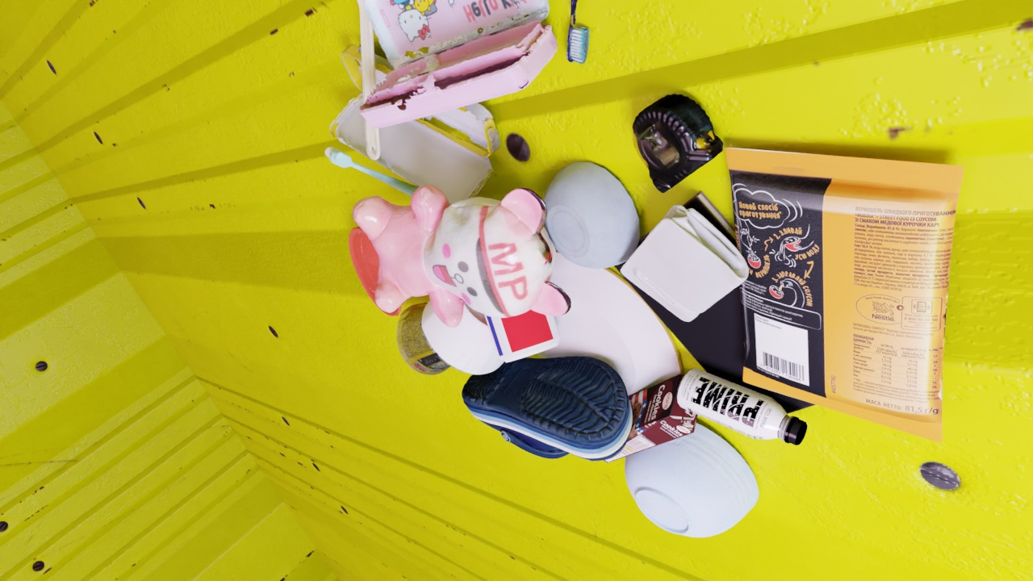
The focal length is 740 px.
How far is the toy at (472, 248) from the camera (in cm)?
72.2
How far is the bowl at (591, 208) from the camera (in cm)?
69.1
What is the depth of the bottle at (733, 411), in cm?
68.2
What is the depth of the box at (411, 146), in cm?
76.8
